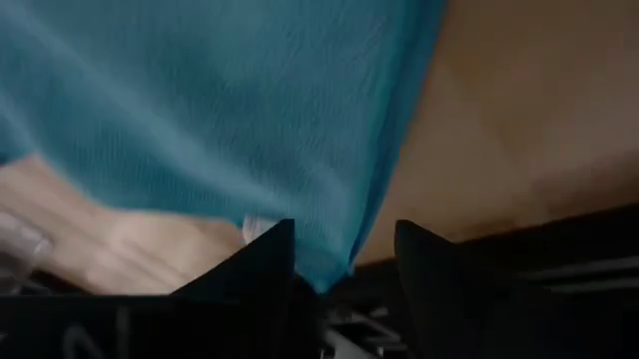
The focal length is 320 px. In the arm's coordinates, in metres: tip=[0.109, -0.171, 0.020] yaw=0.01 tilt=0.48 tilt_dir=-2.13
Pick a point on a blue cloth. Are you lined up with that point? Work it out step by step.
Blue cloth: pixel (207, 108)
Spot straight below the gripper: (367, 182)
Gap right in the image ≈ -0.065 m
Gap up in the image ≈ 0.025 m
Image right, in the arm's axes = (cos(yaw), sin(yaw)) = (cos(0.01), sin(0.01)) = (1.000, 0.010)
Image up, in the arm's axes = (-sin(yaw), cos(yaw)) = (-0.010, 1.000)
Move = gap right × image right + gap up × image up = -0.065 × (1.000, 0.010) + 0.025 × (-0.010, 1.000) = (-0.065, 0.024) m
Goal = tip + move = (0.109, -0.171) + (-0.065, 0.024) = (0.044, -0.147) m
Distance to move = √((-0.065)² + 0.024²) = 0.069 m
Lined up (within 0.02 m)? 0.069 ≥ 0.02, so no
